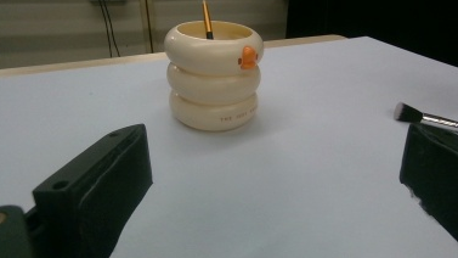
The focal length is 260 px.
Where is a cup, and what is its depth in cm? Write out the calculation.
Pixel: (214, 69)
Opposite edges: (168, 76), (259, 76)
Span in pixels = 259 − 168 = 91 px
Real span ≈ 9.4 cm
Distance from the camera = focal length × real span / span in pixels = 260 × 9.4 / 91 = 26.9 cm
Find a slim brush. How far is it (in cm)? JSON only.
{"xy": [407, 113], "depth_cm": 33.3}
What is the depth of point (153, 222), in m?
0.191
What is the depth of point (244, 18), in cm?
177.0
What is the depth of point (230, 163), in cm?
24.9
